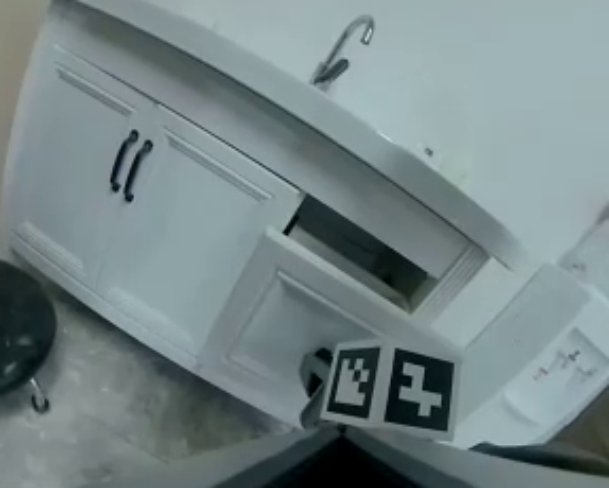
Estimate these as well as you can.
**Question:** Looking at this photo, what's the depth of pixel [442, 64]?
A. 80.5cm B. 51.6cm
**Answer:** A

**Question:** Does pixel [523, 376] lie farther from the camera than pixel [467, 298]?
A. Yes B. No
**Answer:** B

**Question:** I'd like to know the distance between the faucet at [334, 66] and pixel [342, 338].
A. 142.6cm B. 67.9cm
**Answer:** B

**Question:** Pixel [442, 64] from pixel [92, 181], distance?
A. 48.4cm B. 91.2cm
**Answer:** B

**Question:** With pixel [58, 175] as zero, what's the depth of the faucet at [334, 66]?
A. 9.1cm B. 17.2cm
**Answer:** B

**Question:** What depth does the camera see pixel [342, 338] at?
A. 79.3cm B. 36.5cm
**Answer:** B

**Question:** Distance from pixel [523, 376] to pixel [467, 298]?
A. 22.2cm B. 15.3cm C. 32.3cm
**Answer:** C

